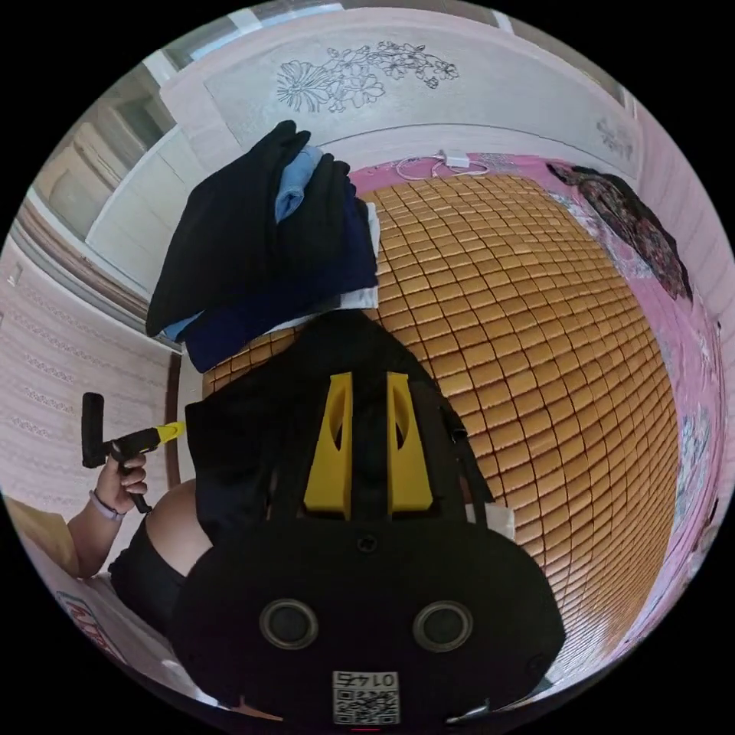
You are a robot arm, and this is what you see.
Q: Would you say the point at <451, 530> sits under 3 inches away from the camera? True or false?
A: true
